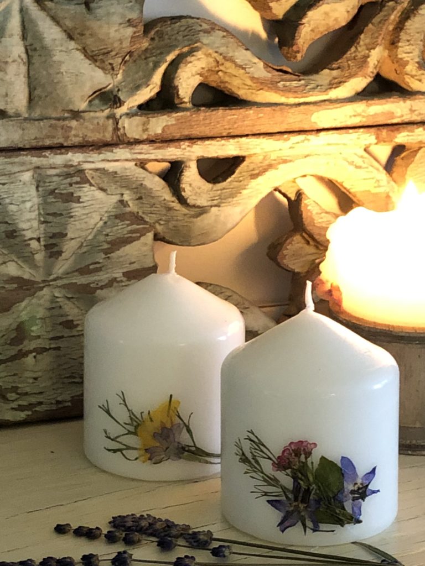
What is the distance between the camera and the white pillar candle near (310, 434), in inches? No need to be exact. 17 in, roughly.
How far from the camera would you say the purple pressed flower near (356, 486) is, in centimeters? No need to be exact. Somewhere near 44 cm.
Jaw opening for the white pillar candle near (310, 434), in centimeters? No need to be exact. It measures about 6 cm.
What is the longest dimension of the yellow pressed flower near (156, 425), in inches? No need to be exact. 1 in.
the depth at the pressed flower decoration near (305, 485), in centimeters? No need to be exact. I'd say 43 cm.
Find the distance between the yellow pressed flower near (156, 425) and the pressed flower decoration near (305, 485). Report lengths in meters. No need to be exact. Just about 0.07 m.
